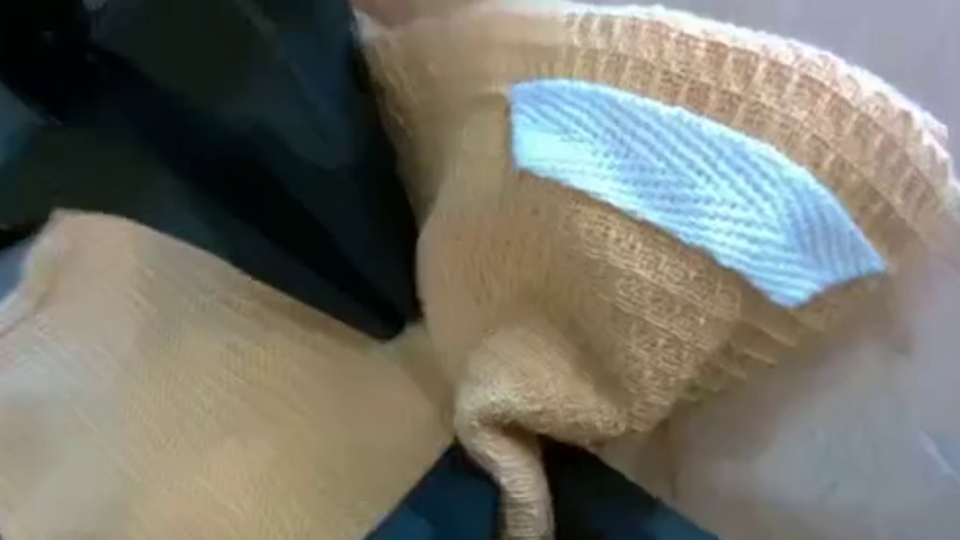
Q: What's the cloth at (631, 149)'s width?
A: Roughly 1.8 cm.
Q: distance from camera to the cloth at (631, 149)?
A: Roughly 9.4 cm.
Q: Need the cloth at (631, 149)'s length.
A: Roughly 6.0 cm.
